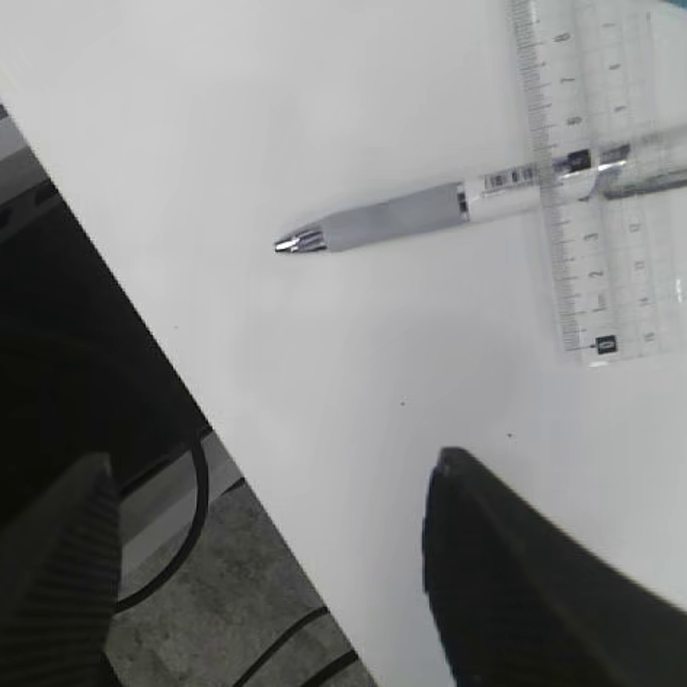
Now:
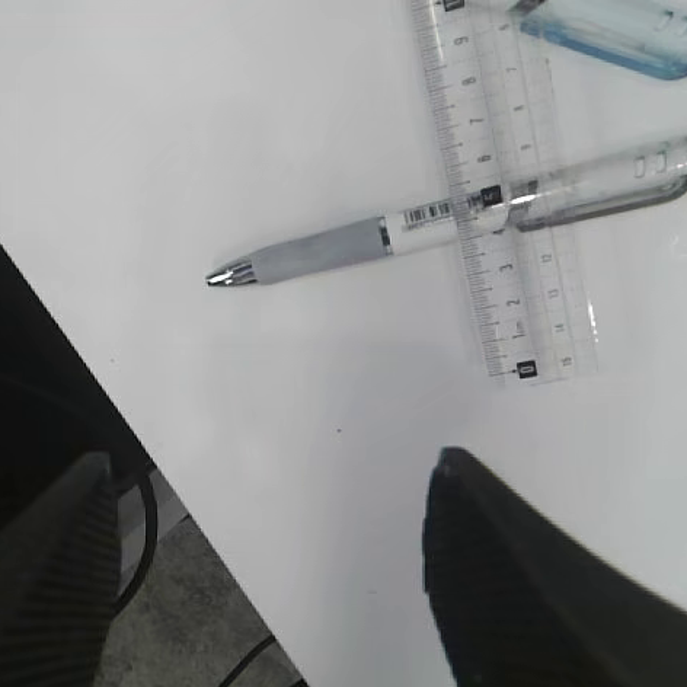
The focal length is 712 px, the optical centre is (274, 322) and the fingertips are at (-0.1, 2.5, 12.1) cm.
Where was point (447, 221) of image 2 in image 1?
[530, 187]
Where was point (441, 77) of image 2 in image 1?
[532, 34]
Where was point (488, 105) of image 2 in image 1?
[581, 64]
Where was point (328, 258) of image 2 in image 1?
[401, 225]
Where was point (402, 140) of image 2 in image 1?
[487, 101]
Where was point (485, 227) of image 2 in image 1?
[570, 194]
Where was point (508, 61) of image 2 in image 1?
[607, 16]
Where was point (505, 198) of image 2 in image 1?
[594, 163]
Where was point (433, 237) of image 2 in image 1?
[513, 204]
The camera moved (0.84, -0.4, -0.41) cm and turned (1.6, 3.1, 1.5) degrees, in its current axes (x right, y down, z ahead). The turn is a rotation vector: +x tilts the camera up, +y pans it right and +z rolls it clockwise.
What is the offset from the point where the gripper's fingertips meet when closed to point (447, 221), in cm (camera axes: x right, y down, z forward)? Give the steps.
Same point in image 1: (530, 187)
Lens distortion: small
Corrected for the turn = (530, 187) rotated by (-1.6, -3.1, -1.5) degrees = (483, 204)
Parallax in x = 483 - 447 = 36 px
Pixels from centre = 483 - 274 = 209 px
Depth = (focal length · move right - pixels from centre · move ahead) / parallax = (712 · 0.84 - 209 · (-0.41)) / 36 = (598.08 - (-85.69)) / 36 = 683.77 / 36 = 19.0 cm
Right of the camera = (x - centre x) · depth / focal length = (447 - 274) · 19.0 / 712 = 4.6 cm
Down from the camera = (y - centre y) · depth / focal length = (221 - 322) · 19.0 / 712 = -2.7 cm
Offset = (right, down, depth) - fingertips = (4.6, -2.7, 19.0) - (-0.1, 2.5, 12.1) = (4.7, -5.2, 6.9) cm
Between the fingers? no
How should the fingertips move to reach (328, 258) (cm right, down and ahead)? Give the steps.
Same point in image 1: (401, 225)
Lens distortion: small
Corrected for the turn = (401, 225) rotated by (-1.6, -3.1, -1.5) degrees = (359, 243)
Parallax in x = 359 - 328 = 31 px
Pixels from centre = 359 - 274 = 85 px
Depth = (focal length · move right - pixels from centre · move ahead) / parallax = (712 · 0.84 - 85 · (-0.41)) / 31 = (598.08 - (-34.85)) / 31 = 632.93 / 31 = 20.4 cm
Right of the camera = (x - centre x) · depth / focal length = (328 - 274) · 20.4 / 712 = 1.5 cm
Down from the camera = (y - centre y) · depth / focal length = (258 - 322) · 20.4 / 712 = -1.8 cm
Offset = (right, down, depth) - fingertips = (1.5, -1.8, 20.4) - (-0.1, 2.5, 12.1) = (1.6, -4.3, 8.3) cm
Between the fingers? no
